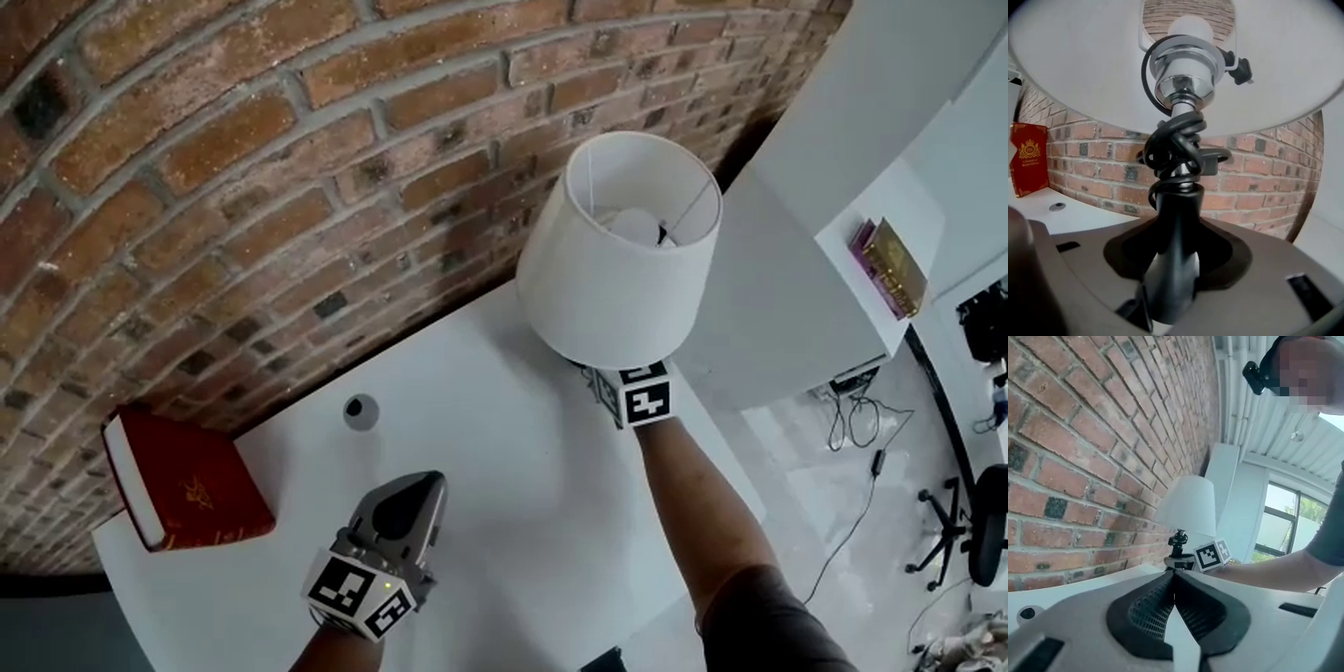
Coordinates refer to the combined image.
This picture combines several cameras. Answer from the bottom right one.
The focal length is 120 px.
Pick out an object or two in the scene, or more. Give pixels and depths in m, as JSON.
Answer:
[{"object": "lamp", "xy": [1187, 508], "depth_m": 0.322}]

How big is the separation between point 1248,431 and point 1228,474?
102.4 cm

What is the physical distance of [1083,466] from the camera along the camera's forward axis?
7.94 inches

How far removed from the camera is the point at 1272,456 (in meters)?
2.090

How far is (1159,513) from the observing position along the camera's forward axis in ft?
1.118

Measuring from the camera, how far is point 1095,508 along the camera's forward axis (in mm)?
256

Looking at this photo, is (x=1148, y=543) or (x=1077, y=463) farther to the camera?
(x=1148, y=543)

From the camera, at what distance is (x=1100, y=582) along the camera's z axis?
25.4cm

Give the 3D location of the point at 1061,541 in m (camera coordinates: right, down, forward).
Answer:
(-0.242, 0.076, 0.181)

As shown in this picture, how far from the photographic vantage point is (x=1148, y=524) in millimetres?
511

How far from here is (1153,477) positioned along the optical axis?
45.7 centimetres

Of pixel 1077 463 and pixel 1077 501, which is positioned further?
pixel 1077 501

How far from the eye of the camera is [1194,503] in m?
0.329

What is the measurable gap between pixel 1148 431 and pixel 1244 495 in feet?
7.508

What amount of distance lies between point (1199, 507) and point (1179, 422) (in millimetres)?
444

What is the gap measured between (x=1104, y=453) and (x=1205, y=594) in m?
0.311

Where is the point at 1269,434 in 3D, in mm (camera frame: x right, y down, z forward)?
(1641, -1250, 1651)

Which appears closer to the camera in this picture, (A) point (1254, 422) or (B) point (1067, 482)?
(B) point (1067, 482)
